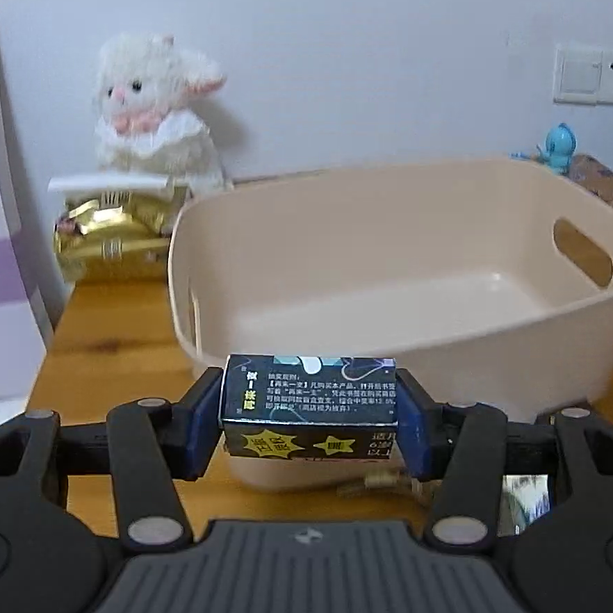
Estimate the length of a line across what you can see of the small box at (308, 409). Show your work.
True span ~ 2.9 cm
Edges: (308, 461), (310, 357)
Apparent span = sqrt((310 - 308)**2 + (461 - 357)**2) = 104 px
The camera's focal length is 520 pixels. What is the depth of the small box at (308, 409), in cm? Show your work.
Depth = focal length * true span / apparent span = 520 * 2.9 / 104 = 14.5 cm
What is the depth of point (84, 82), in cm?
60.9
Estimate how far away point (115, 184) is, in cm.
46.7
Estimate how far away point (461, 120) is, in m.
0.713
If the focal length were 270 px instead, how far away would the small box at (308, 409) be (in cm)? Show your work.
Depth = focal length * true span / apparent span = 270 * 2.9 / 104 = 7.5 cm
